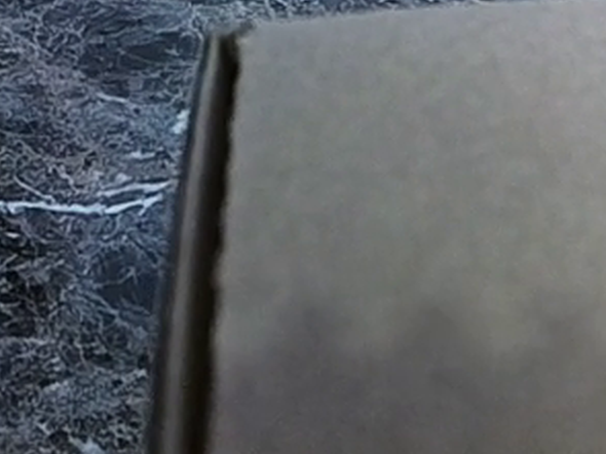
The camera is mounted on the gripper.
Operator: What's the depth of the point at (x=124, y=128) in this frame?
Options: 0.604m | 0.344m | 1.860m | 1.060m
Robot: 0.344m
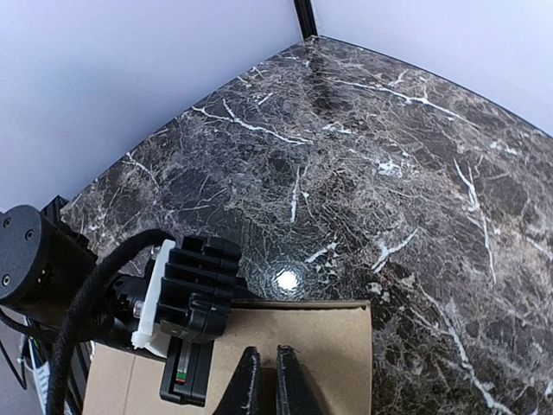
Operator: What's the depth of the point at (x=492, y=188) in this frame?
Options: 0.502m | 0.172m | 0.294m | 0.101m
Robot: 0.294m
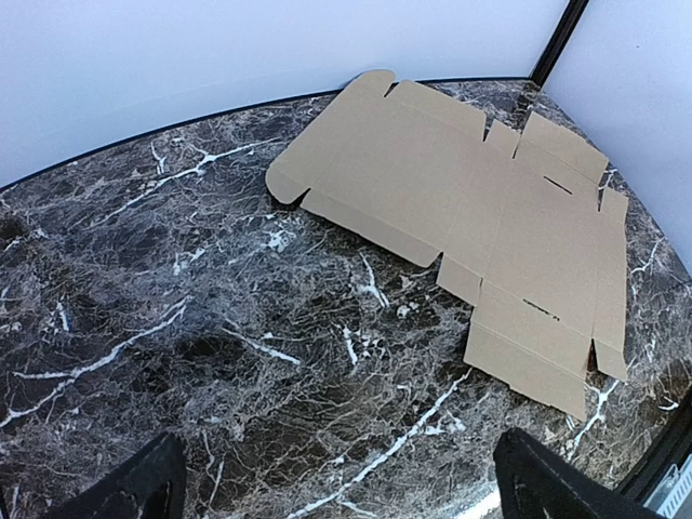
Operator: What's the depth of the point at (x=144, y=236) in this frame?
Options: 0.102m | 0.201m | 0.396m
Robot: 0.396m
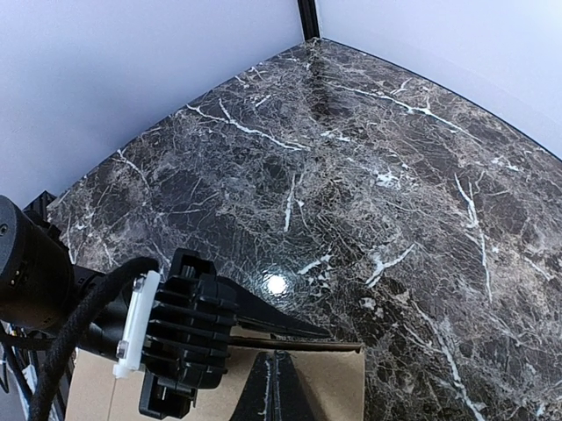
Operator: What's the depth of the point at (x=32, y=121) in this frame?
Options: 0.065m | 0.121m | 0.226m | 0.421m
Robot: 0.421m
